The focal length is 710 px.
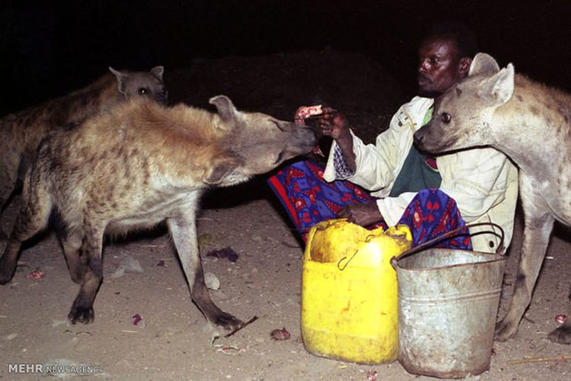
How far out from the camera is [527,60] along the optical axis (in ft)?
31.6

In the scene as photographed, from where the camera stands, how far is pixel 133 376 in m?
2.63

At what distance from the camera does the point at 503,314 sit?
10.8ft

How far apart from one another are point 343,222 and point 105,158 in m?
1.15

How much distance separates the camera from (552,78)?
9016 millimetres

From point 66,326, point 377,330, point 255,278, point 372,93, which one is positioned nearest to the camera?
point 377,330

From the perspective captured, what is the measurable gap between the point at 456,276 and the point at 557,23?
28.4ft

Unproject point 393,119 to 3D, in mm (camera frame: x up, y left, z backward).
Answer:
(335, -512, -3383)

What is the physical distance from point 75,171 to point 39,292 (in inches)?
26.7

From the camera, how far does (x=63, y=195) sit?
3.34 m

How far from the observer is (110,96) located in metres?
4.88

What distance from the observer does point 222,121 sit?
9.66ft

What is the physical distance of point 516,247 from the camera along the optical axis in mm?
4273

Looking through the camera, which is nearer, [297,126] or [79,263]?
[297,126]

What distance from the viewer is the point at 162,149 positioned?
297cm

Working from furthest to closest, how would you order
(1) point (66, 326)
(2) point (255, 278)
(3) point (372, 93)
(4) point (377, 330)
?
(3) point (372, 93)
(2) point (255, 278)
(1) point (66, 326)
(4) point (377, 330)

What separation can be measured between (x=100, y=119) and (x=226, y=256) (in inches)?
44.5

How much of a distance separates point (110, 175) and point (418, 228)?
1.33 meters

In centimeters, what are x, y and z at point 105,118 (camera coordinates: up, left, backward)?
(33, 82, -326)

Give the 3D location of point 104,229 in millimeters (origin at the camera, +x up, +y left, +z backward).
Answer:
(-171, 803, -3158)

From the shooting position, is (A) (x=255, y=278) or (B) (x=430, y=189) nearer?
(B) (x=430, y=189)

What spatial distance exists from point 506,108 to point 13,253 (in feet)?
8.18

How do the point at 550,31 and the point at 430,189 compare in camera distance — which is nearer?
the point at 430,189
